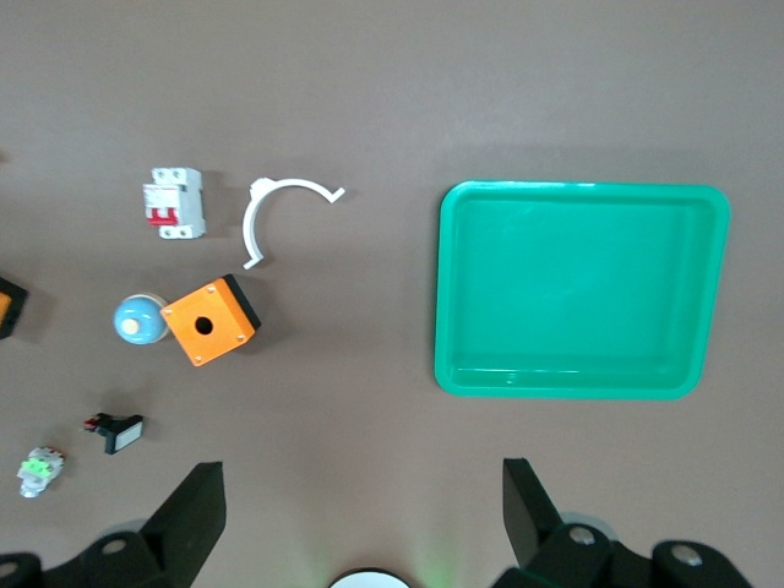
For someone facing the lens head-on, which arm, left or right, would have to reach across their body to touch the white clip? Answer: left
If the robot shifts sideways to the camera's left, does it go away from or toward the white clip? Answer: toward
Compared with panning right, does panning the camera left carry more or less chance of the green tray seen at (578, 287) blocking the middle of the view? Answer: less
